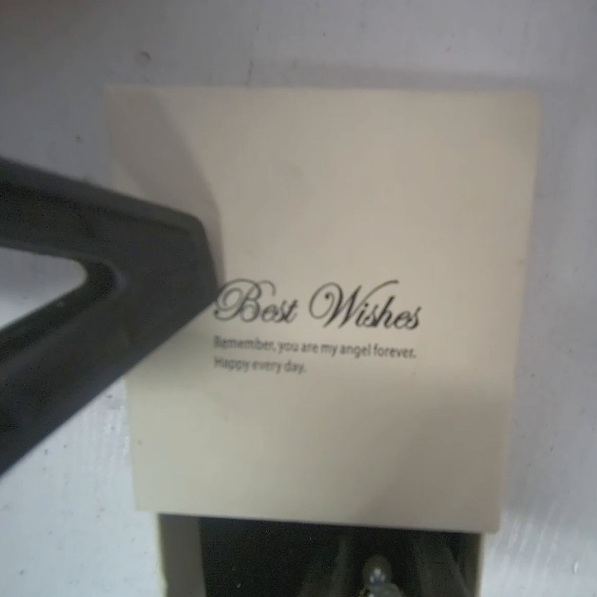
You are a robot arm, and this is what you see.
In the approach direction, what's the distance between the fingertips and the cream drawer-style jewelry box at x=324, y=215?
0.4 in.
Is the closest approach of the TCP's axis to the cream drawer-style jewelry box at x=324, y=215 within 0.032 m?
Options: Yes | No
No
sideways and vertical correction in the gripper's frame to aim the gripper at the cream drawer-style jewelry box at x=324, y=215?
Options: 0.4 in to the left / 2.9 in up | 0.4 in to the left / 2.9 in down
0.4 in to the left / 2.9 in up
